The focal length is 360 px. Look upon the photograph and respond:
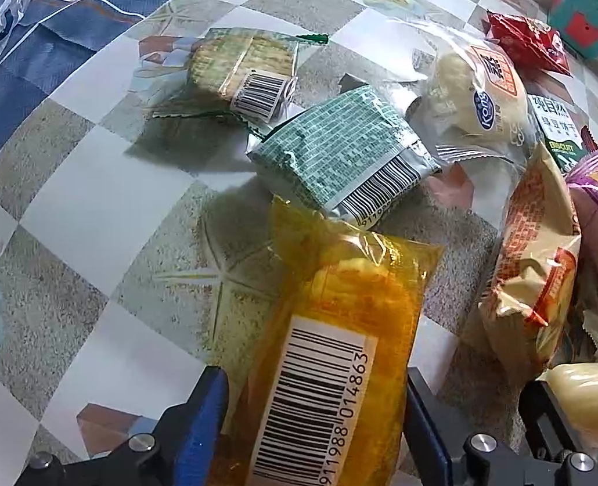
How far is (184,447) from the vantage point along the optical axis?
0.07m

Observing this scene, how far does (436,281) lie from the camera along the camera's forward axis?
0.14 m

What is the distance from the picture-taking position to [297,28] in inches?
7.56

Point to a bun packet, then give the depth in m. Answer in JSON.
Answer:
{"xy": [479, 99], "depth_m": 0.136}

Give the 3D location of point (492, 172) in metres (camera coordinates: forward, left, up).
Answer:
(0.172, -0.105, 0.041)

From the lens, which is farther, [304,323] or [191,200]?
[191,200]

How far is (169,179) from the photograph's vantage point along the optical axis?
14.5cm

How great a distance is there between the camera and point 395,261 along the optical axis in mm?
107

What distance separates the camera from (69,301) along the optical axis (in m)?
0.12

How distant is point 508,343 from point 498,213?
0.08 meters

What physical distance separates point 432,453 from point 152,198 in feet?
0.45

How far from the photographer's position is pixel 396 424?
0.09m

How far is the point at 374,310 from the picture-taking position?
9.5 cm

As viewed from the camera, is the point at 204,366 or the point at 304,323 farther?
the point at 204,366

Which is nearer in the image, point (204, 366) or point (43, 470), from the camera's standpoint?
point (43, 470)

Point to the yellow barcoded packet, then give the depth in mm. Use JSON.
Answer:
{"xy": [339, 349], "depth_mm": 89}

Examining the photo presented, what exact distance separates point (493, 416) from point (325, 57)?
202 millimetres

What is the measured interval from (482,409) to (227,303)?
0.382ft

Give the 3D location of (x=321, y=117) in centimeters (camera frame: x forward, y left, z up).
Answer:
(13.4, -0.8, 5.0)
